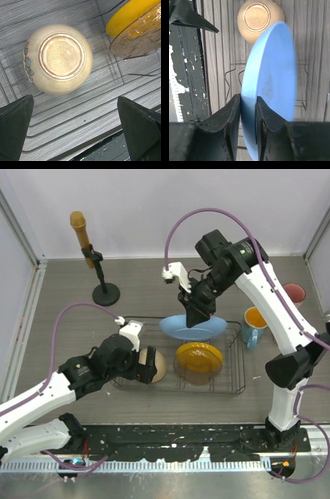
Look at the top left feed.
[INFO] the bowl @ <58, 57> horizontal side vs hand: Left.
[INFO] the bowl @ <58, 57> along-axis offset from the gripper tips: 2.4 inches.
